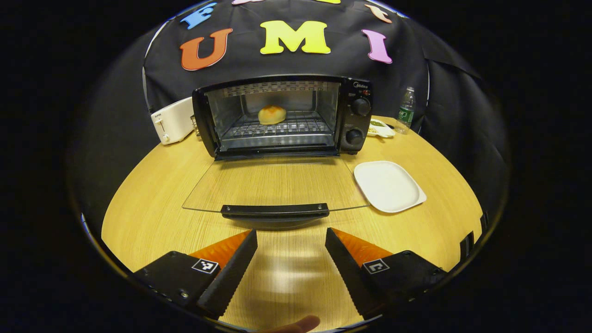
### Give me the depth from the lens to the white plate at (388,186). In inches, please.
9.3

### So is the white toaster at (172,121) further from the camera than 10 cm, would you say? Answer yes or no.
Yes

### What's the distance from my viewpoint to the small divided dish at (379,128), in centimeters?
41.2

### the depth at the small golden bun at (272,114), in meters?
0.325

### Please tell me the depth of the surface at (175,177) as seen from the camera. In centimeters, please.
27.6

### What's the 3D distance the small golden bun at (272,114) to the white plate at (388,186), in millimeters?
307

